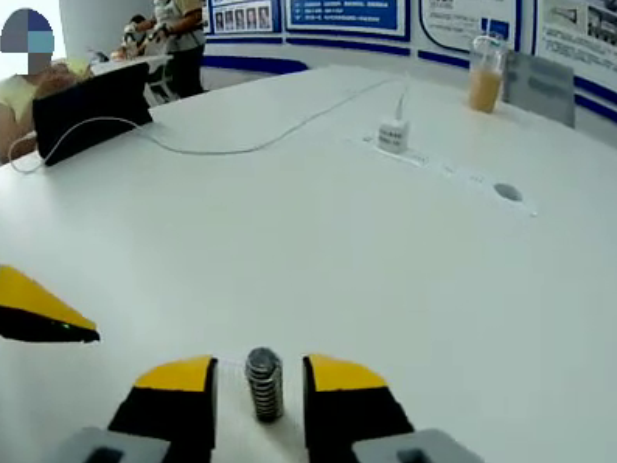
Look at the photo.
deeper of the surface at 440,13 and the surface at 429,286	The surface at 440,13.
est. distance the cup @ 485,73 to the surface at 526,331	615 millimeters.
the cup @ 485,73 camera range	584 millimeters.
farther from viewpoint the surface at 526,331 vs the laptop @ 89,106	The laptop @ 89,106.
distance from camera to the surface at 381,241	274 millimeters.
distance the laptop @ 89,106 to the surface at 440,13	2064 millimeters.
